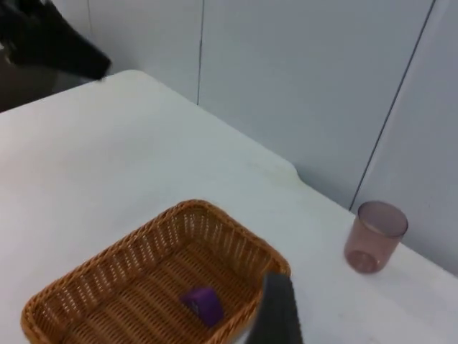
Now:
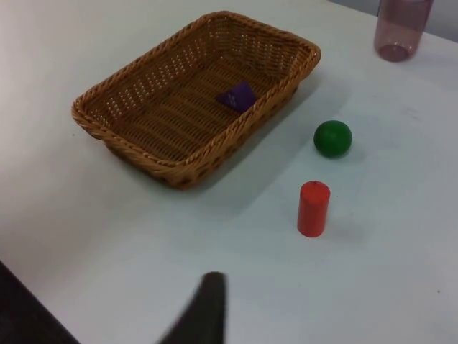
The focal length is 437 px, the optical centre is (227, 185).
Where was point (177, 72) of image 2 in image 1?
[144, 259]
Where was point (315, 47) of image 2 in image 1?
[285, 264]
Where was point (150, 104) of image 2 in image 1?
[110, 296]
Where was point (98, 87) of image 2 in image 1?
[57, 285]
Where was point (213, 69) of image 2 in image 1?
[182, 255]
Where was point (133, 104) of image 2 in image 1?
[91, 297]
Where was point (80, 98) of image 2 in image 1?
[34, 299]
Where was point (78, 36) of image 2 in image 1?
[51, 190]
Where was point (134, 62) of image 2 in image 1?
[100, 256]
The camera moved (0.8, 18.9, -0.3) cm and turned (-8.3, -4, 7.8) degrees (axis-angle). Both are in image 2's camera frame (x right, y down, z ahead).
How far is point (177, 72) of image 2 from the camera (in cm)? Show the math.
Same point in image 1: (144, 259)
Lens distortion: small
Corrected for the turn = (144, 259) rotated by (8.3, 4, -7.8) degrees = (182, 203)
Disparity in y = 203 - 72 = 131 px
Pixels from centre = 203 - 185 = 18 px
Depth = (focal length * move down - pixels from centre * move ahead) / disparity = (437 * 18.9 - 18 * (-0.3)) / 131 = (8259.3 - (-5.4)) / 131 = 8264.7 / 131 = 63.1 cm
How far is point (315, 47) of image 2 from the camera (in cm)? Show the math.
Same point in image 1: (285, 264)
Lens distortion: small
Corrected for the turn = (285, 264) rotated by (8.3, 4, -7.8) degrees = (321, 190)
Disparity in y = 190 - 47 = 143 px
Pixels from centre = 190 - 185 = 5 px
Depth = (focal length * move down - pixels from centre * move ahead) / disparity = (437 * 18.9 - 5 * (-0.3)) / 143 = (8259.3 - (-1.5)) / 143 = 8260.8 / 143 = 57.8 cm
